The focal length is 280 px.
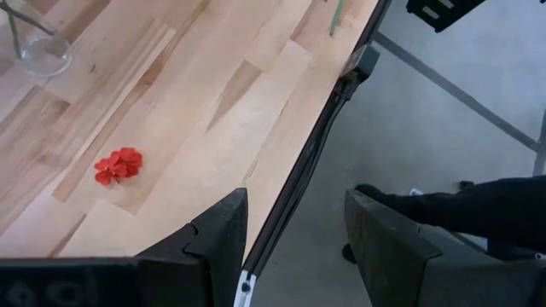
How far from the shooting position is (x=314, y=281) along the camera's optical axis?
3.889 feet

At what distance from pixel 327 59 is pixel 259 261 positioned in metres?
0.306

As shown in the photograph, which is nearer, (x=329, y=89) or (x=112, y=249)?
(x=112, y=249)

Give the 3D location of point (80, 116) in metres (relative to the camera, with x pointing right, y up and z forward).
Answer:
(-0.229, 0.046, 0.323)

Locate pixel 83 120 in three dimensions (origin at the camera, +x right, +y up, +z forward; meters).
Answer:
(-0.226, 0.041, 0.322)

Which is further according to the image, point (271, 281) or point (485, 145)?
point (485, 145)

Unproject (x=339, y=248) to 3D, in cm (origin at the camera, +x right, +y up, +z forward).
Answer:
(29.0, -41.8, 123.9)

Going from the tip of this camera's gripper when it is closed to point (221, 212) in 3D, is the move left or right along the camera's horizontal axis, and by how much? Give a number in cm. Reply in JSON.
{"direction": "left", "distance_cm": 2.6}

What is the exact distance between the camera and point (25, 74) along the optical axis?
0.315 metres

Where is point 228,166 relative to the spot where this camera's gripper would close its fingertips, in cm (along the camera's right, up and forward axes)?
(-7.0, 0.5, 24.7)

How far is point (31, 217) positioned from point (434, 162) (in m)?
1.607

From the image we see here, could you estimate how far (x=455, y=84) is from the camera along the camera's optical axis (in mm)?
1598

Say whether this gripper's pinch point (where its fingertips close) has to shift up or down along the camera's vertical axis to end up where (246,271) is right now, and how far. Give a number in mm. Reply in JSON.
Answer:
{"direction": "down", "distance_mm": 123}

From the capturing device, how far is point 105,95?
33.3 cm

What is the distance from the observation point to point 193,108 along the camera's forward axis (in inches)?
14.07

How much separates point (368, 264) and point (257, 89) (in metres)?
0.328

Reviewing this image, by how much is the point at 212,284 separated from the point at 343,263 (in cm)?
129.2

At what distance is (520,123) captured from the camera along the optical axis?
5.505 ft

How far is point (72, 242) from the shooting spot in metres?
0.299

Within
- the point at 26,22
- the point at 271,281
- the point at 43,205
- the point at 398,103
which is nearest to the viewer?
the point at 43,205

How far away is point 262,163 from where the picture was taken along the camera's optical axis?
368mm

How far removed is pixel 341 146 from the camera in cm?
133.1

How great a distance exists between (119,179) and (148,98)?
0.105 m

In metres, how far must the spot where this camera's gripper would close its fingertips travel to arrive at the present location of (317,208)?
1.174

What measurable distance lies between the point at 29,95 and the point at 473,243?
1.620 metres

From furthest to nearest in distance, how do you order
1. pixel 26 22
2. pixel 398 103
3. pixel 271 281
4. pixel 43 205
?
1. pixel 398 103
2. pixel 271 281
3. pixel 26 22
4. pixel 43 205

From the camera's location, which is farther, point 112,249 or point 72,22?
point 72,22
